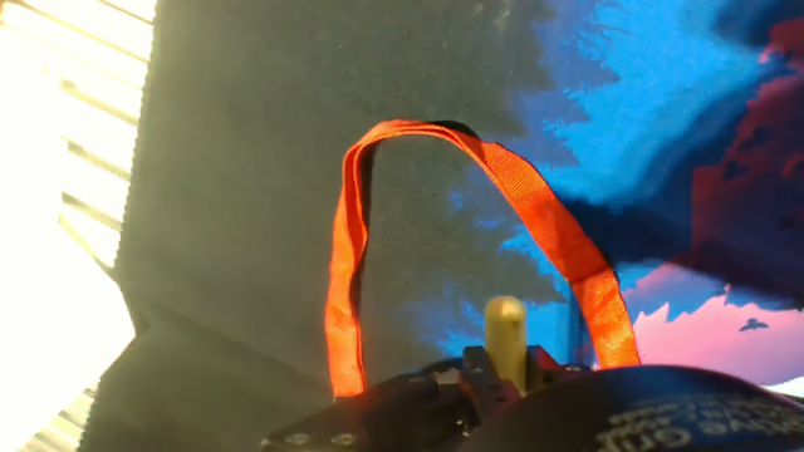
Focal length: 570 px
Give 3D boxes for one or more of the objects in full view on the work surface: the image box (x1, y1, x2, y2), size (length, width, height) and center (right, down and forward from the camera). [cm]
- orange ribbon strap: [325, 121, 639, 397]; [21.0, 18.2, 1.7]; [2.2, 2.2, 35.8] cm

